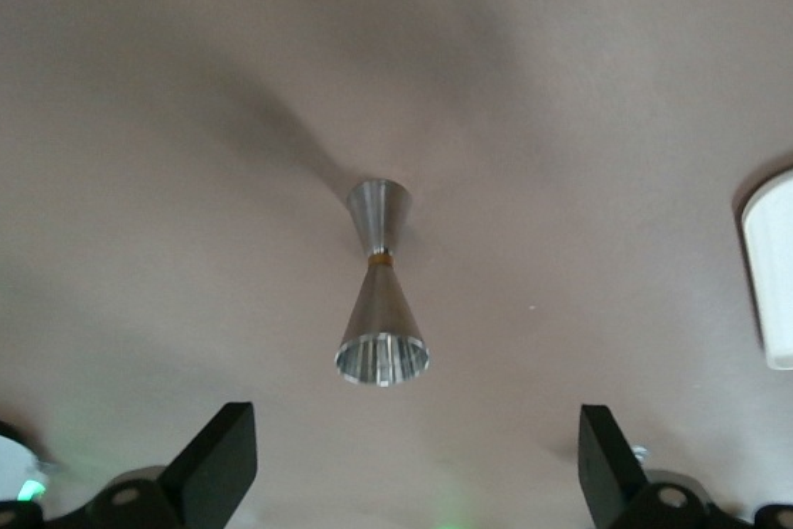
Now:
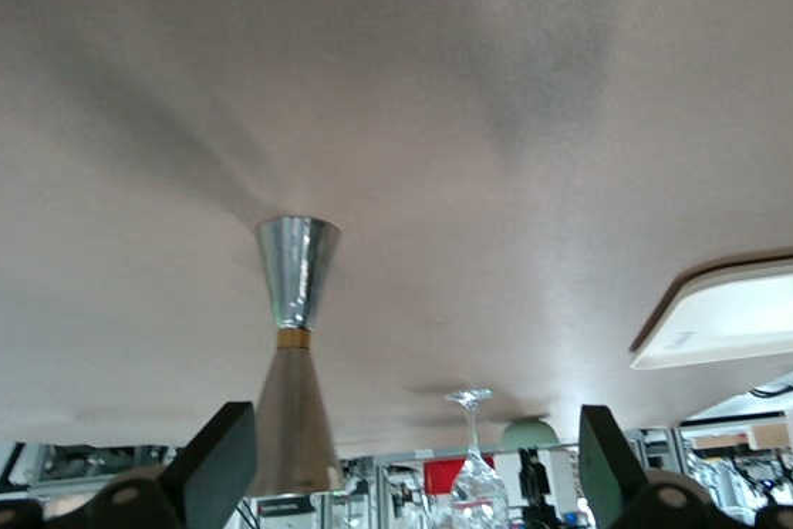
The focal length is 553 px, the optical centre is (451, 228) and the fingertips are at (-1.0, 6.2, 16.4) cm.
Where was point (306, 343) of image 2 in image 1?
[389, 262]
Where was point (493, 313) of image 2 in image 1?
[581, 292]
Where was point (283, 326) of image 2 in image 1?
[371, 254]
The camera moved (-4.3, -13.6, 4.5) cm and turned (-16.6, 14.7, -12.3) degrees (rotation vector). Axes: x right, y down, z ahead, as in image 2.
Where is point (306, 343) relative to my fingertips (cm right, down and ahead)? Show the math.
Match in image 1: (389, 262)
Lens distortion: small
With the camera's turn undone = (389, 262) rotated by (16.6, -14.7, 12.3) degrees = (245, 65)
Disparity in y = 65 − 343 = -278 px
Pixels from centre = 65 − 228 = -163 px
Depth = (focal length × move down − pixels from centre × move ahead) ÷ disparity = (553 × (-13.6) − (-163) × 4.5) ÷ (-278) = (-7520.8 − (-733.5)) ÷ (-278) = -6787.3 ÷ (-278) = 24.4 cm
Right of the camera = (x − centre x) × depth ÷ focal length = (306 − 451) × 24.4 ÷ 553 = -6.4 cm
Down from the camera = (y − centre y) × depth ÷ focal length = (343 − 228) × 24.4 ÷ 553 = 5.1 cm
From the fingertips = (right, down, depth) − fingertips = (-6.4, 5.1, 24.4) − (-1.0, 6.2, 16.4) = (-5.4, -1.1, 8.0) cm
Between the fingers? no
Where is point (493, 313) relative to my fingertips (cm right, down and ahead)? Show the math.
Match in image 1: (581, 292)
Lens distortion: small
With the camera's turn undone = (581, 292) rotated by (16.6, -14.7, 12.3) degrees = (438, 142)
Disparity in y = 142 − 313 = -171 px
Pixels from centre = 142 − 228 = -86 px
Depth = (focal length × move down − pixels from centre × move ahead) ÷ disparity = (553 × (-13.6) − (-86) × 4.5) ÷ (-171) = (-7520.8 − (-387)) ÷ (-171) = -7133.8 ÷ (-171) = 41.7 cm
Right of the camera = (x − centre x) × depth ÷ focal length = (493 − 451) × 41.7 ÷ 553 = 3.2 cm
Down from the camera = (y − centre y) × depth ÷ focal length = (313 − 228) × 41.7 ÷ 553 = 6.4 cm
From the fingertips = (right, down, depth) − fingertips = (3.2, 6.4, 41.7) − (-1.0, 6.2, 16.4) = (4.2, 0.2, 25.3) cm
Between the fingers? no
